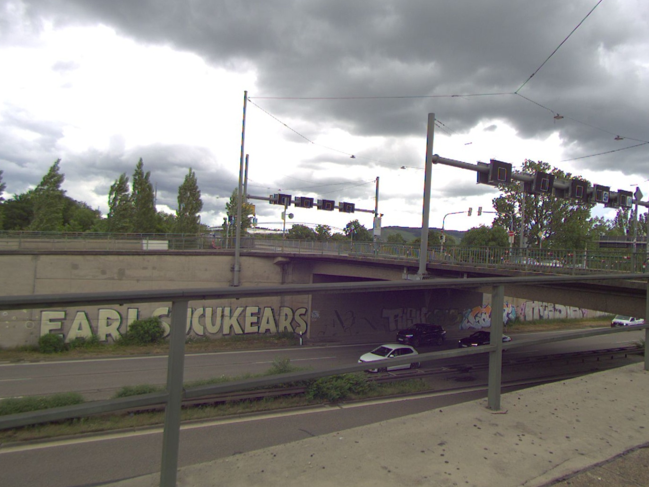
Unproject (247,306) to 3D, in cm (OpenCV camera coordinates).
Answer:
(-596, 468, 3591)

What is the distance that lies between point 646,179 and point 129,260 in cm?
4079

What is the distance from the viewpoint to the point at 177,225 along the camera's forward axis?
44.1 m

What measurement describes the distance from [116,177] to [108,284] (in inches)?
544

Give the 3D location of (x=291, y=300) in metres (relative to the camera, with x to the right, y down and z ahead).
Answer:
(-2.70, 4.43, 37.84)

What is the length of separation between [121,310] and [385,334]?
70.3 ft

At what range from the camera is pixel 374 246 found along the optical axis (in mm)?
29328

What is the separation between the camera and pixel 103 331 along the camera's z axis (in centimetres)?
3057

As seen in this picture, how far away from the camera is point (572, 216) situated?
260 ft

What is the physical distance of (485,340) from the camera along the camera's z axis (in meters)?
36.7

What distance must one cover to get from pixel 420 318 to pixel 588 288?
26.3 m

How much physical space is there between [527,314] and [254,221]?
112 feet

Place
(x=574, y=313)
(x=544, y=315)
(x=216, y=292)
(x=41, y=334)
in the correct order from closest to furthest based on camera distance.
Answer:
(x=41, y=334), (x=216, y=292), (x=544, y=315), (x=574, y=313)

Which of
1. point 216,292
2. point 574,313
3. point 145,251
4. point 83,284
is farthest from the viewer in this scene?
point 574,313

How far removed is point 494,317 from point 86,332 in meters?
41.0

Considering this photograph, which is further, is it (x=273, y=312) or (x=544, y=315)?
(x=544, y=315)

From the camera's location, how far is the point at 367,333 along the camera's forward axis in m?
40.8

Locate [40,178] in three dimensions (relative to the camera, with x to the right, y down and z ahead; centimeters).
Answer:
(-2352, -522, 3818)

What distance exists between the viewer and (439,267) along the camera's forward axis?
85.4 ft

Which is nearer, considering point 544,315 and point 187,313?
point 187,313

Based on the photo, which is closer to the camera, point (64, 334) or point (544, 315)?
point (64, 334)

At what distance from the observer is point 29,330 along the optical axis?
28505mm

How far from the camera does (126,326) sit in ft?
103
